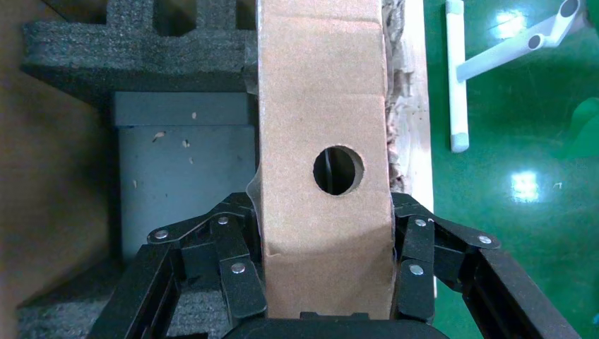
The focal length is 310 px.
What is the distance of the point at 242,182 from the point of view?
0.403 metres

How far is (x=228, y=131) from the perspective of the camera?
1.298ft

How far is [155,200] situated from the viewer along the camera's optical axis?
386mm

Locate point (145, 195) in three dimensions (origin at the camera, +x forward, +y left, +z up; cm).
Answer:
(38.4, 19.5, -2.8)

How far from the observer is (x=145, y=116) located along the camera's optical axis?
36.1 centimetres

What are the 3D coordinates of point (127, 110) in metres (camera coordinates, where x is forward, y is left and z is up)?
(0.358, 0.204, 0.073)

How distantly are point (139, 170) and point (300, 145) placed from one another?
33.3 centimetres

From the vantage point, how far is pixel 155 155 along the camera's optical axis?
1.262 ft

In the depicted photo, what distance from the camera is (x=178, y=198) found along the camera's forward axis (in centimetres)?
39.1

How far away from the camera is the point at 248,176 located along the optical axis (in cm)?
40.4

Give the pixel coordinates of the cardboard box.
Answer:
(323,141)

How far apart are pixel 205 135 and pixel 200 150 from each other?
0.020 metres

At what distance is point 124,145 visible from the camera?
0.379 metres
